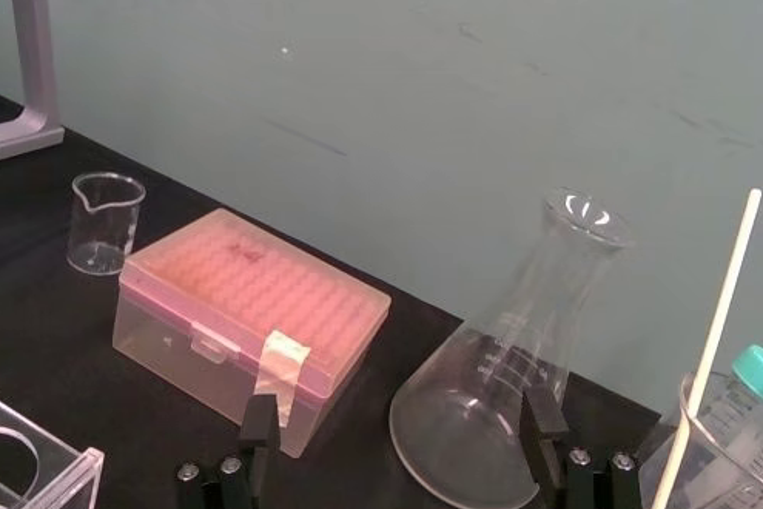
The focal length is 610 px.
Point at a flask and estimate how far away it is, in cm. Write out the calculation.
Location: (514, 357)
Edge pixels: (445, 501), (557, 192)
Size in the image = √((557 - 445)² + (501 - 192)²) = 329 px
Real size ≈ 15.6 cm
Distance = focal length × real size / size in the image = 610 × 15.6 / 329 = 28.9 cm
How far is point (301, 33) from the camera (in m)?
0.69
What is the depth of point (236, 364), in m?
0.28
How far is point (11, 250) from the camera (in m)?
0.35
